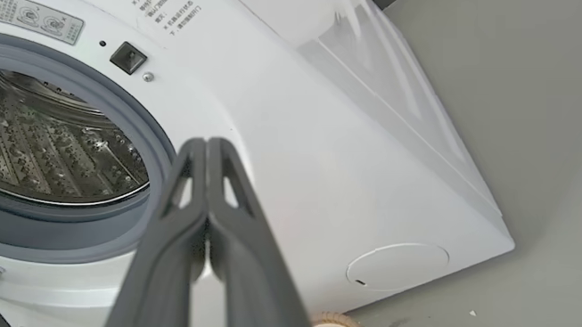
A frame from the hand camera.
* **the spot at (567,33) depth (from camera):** 0.661 meters
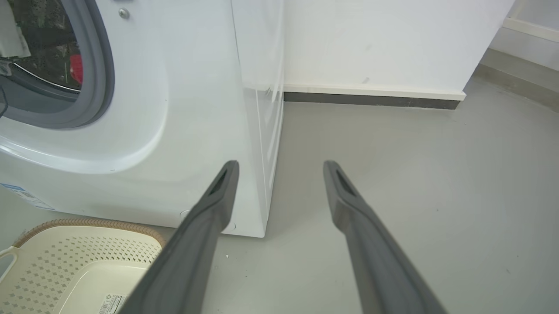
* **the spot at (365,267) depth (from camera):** 0.065 meters
